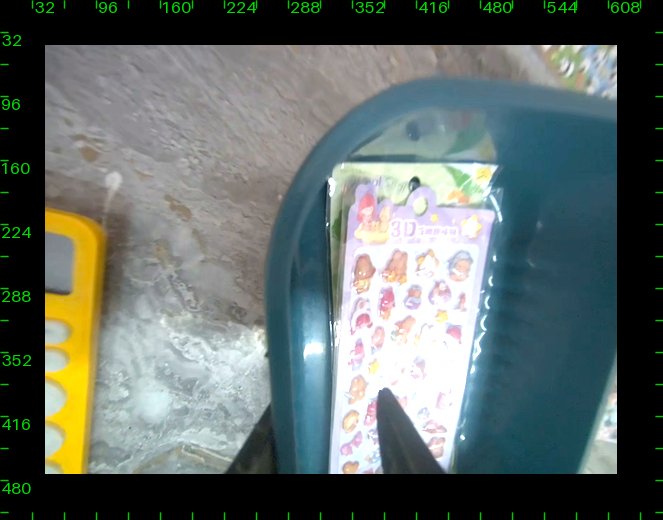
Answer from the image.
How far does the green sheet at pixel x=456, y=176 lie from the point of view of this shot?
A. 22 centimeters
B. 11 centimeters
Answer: B
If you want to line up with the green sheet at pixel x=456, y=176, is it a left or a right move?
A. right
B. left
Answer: A
